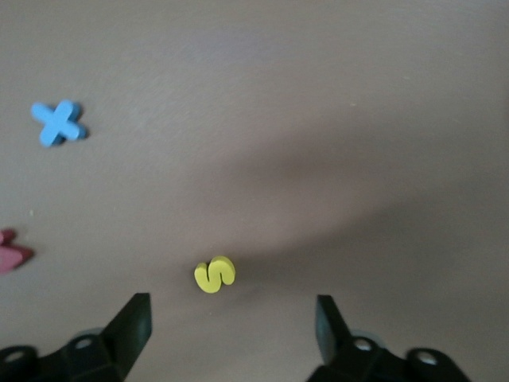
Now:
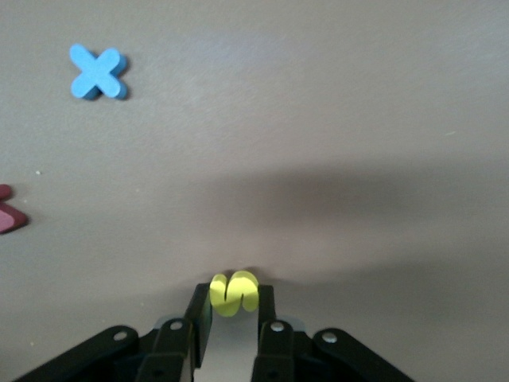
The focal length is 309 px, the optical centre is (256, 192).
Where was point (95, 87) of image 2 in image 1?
[59, 134]
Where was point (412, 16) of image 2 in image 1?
[297, 18]
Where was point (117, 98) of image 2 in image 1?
[79, 138]
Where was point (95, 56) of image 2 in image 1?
[53, 109]
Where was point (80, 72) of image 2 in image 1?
[44, 125]
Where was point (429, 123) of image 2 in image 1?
[333, 101]
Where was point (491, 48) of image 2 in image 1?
[367, 30]
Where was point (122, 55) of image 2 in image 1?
[74, 103]
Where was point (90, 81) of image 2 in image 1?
[53, 131]
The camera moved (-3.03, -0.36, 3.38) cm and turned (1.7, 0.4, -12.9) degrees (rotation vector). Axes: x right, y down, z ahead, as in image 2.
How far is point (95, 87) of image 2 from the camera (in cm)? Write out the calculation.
In image 1: (59, 134)
Lens distortion: small
With the camera's turn undone = (59, 134) rotated by (-1.7, -0.4, 12.9) degrees = (74, 101)
Shift in x = 74 - 95 = -21 px
Pixels from centre = 74 - 256 = -182 px
Depth = (focal length * move right - pixels from centre * move ahead) / shift = (309 * (-3.03) - (-182) * 3.38) / (-21) = (-936.27 - (-615.16)) / (-21) = -321.11 / (-21) = 15.3 cm
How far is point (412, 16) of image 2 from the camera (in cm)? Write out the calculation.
In image 1: (297, 18)
Lens distortion: small
With the camera's turn undone = (297, 18) rotated by (-1.7, -0.4, 12.9) degrees = (330, 43)
Shift in x = 330 - 412 = -82 px
Pixels from centre = 330 - 256 = 74 px
Depth = (focal length * move right - pixels from centre * move ahead) / shift = (309 * (-3.03) - 74 * 3.38) / (-82) = (-936.27 - 250.12) / (-82) = -1186.39 / (-82) = 14.5 cm
